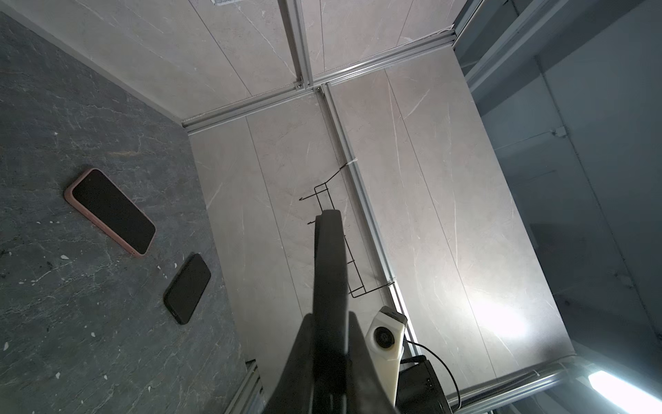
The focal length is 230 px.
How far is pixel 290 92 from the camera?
781 mm

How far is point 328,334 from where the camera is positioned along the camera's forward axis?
6.7 cm

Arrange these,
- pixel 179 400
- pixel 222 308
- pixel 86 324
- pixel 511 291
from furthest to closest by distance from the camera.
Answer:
pixel 511 291, pixel 222 308, pixel 179 400, pixel 86 324

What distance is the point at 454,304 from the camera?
0.715m

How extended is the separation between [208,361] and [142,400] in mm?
173

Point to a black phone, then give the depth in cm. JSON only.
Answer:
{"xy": [186, 289], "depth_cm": 50.5}

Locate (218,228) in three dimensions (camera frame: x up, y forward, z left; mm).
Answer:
(-95, 765, 368)

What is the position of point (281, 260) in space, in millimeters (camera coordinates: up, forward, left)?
(-190, 751, 157)

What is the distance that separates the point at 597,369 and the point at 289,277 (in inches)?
33.65

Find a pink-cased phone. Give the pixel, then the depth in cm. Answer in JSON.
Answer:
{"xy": [109, 211], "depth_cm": 38.1}

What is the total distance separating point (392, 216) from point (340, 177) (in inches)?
8.10

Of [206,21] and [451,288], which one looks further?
[451,288]

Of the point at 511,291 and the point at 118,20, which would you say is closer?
the point at 118,20

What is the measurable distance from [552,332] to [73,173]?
1.190 m

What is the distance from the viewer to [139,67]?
0.522 metres

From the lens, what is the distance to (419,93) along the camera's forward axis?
31.06 inches

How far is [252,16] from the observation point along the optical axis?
1.660 ft

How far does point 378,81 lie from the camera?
79.7cm

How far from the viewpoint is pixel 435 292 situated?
721 mm
